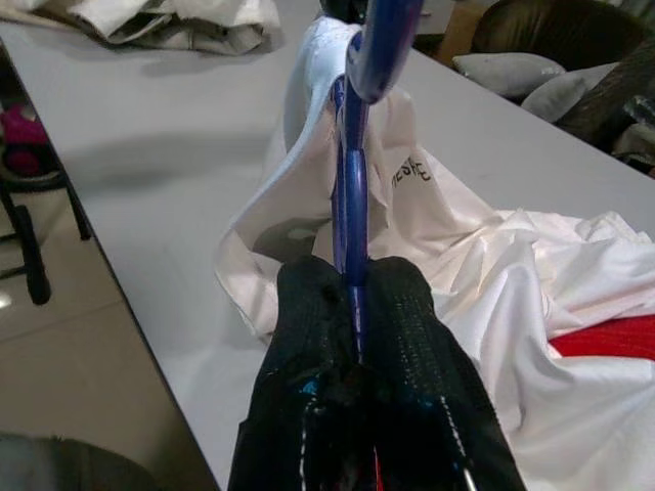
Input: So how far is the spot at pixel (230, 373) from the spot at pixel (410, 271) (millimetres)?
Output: 211 mm
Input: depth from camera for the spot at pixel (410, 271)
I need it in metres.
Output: 0.085 m
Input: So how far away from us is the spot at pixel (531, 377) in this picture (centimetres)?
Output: 19.2 cm
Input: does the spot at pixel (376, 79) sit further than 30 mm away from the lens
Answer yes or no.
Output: yes
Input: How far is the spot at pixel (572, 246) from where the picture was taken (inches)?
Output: 13.1 in
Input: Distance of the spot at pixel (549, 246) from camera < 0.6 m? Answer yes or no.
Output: yes
